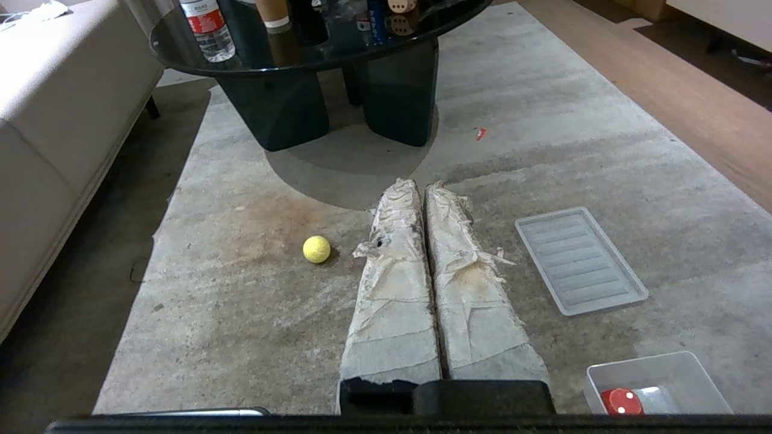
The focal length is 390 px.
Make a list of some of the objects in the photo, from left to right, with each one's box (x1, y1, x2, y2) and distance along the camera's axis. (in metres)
white sofa: [0, 0, 162, 341]; 1.043 m
black round table: [151, 0, 492, 151]; 1.060 m
plastic water bottle: [180, 0, 235, 62]; 0.756 m
yellow ball: [303, 236, 331, 263]; 0.931 m
clear plastic box: [584, 351, 732, 414]; 0.660 m

